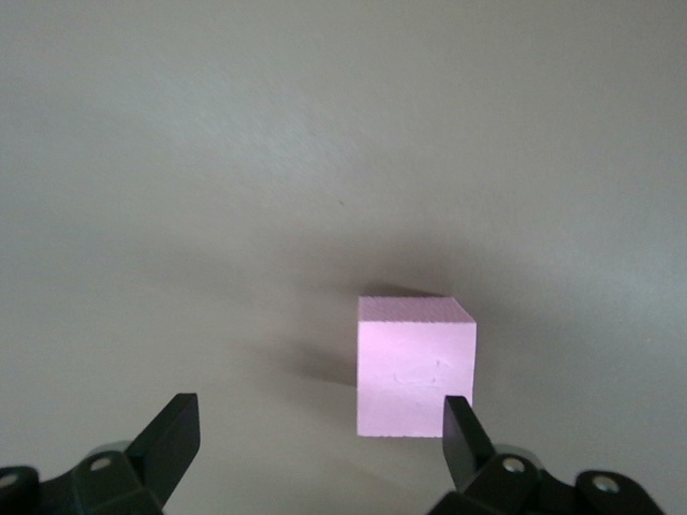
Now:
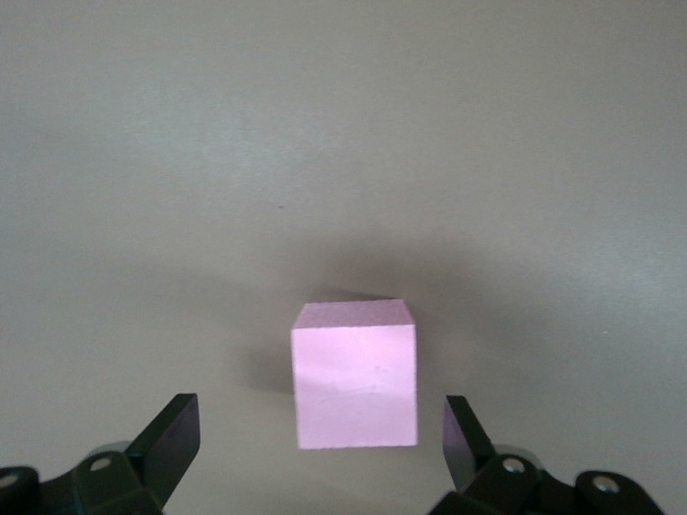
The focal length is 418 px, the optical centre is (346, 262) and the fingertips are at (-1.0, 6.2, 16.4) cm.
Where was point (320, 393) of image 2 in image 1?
[381, 383]
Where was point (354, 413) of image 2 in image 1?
[413, 404]
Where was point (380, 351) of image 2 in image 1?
[442, 346]
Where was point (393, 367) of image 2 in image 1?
[453, 362]
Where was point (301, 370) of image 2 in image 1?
[364, 361]
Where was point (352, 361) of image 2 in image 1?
[414, 354]
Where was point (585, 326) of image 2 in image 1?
[629, 333]
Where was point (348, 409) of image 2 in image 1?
[407, 400]
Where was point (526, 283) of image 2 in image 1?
[574, 288]
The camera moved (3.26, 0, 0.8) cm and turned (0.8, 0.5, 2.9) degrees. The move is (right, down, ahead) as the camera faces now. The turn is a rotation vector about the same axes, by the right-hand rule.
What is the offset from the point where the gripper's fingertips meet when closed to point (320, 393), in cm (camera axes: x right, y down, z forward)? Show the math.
Same point in image 1: (381, 383)
Lens distortion: small
Without the rotation = (381, 383) rotated by (-0.8, -0.5, -2.9) degrees = (384, 387)
Disparity in x = 384 − 320 = 64 px
Pixels from centre = 384 − 346 = 38 px
Depth = (focal length × move right − pixels from centre × move ahead) / disparity = (418 × 3.26 − 38 × 0.8) / 64 = (1362.68 − 30.4) / 64 = 1332.28 / 64 = 20.8 cm
Right of the camera = (x − centre x) × depth / focal length = (320 − 346) × 20.8 / 418 = -1.3 cm
Down from the camera = (y − centre y) × depth / focal length = (393 − 262) × 20.8 / 418 = 6.5 cm
Offset = (right, down, depth) − fingertips = (-1.3, 6.5, 20.8) − (-1.0, 6.2, 16.4) = (-0.3, 0.3, 4.4) cm
Between the fingers? no
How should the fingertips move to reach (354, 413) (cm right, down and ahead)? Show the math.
Same point in image 1: (413, 404)
Lens distortion: small
Without the rotation = (413, 404) rotated by (-0.8, -0.5, -2.9) degrees = (417, 407)
Disparity in x = 417 − 354 = 63 px
Pixels from centre = 417 − 346 = 71 px
Depth = (focal length × move right − pixels from centre × move ahead) / disparity = (418 × 3.26 − 71 × 0.8) / 63 = (1362.68 − 56.8) / 63 = 1305.88 / 63 = 20.7 cm
Right of the camera = (x − centre x) × depth / focal length = (354 − 346) × 20.7 / 418 = 0.4 cm
Down from the camera = (y − centre y) × depth / focal length = (413 − 262) × 20.7 / 418 = 7.5 cm
Offset = (right, down, depth) − fingertips = (0.4, 7.5, 20.7) − (-1.0, 6.2, 16.4) = (1.4, 1.3, 4.3) cm
Between the fingers? no
